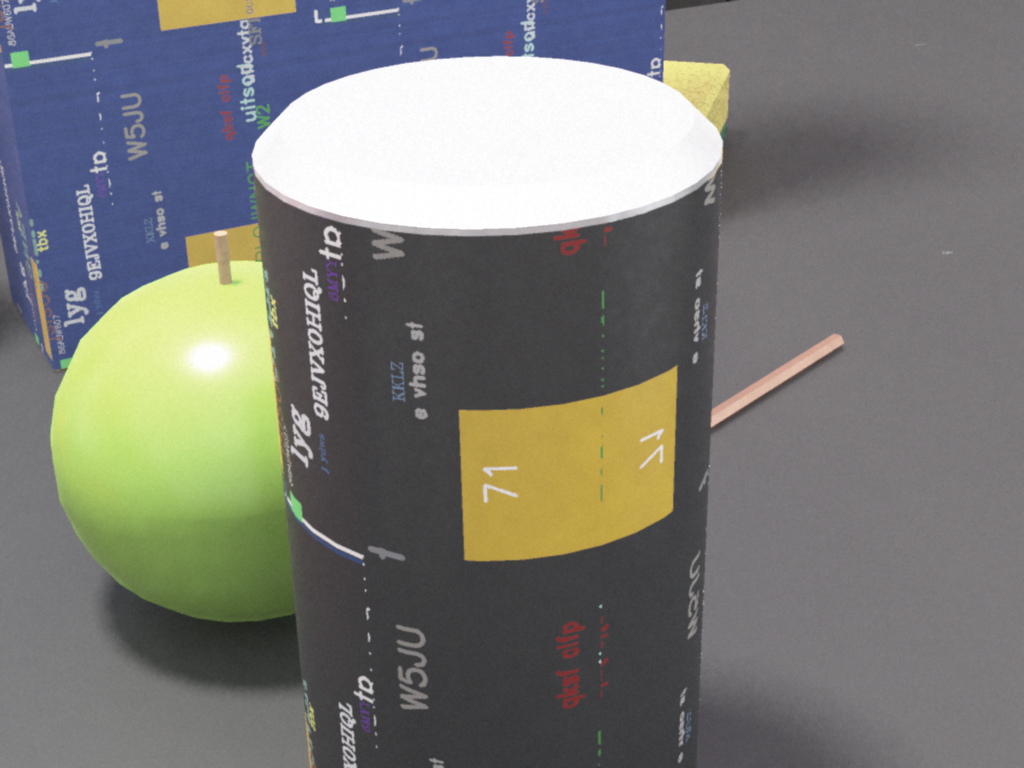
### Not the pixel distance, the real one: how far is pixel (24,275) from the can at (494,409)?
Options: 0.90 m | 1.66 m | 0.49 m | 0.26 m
0.26 m

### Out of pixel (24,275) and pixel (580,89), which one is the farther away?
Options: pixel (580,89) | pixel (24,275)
pixel (24,275)

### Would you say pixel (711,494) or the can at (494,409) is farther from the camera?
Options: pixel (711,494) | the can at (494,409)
pixel (711,494)

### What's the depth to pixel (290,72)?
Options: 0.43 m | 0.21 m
0.43 m

